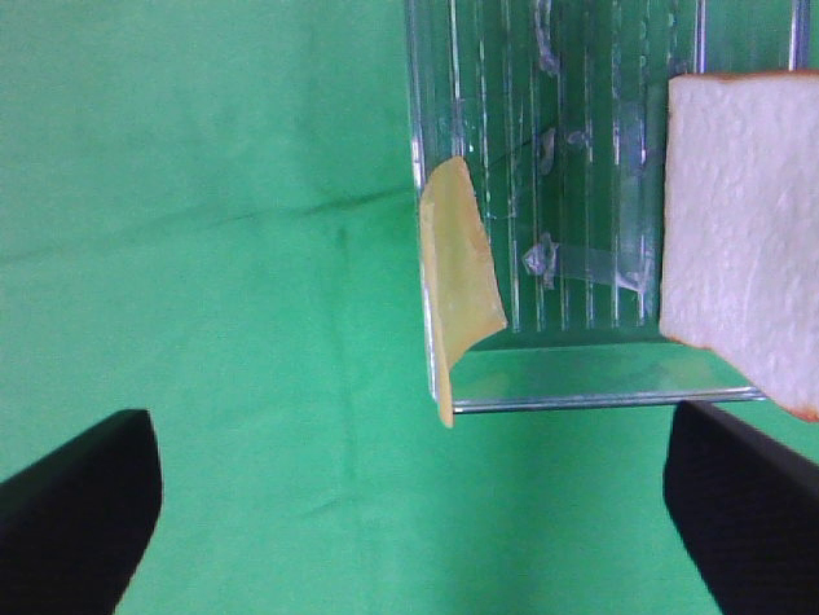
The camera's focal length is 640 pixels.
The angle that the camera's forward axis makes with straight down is 17°.
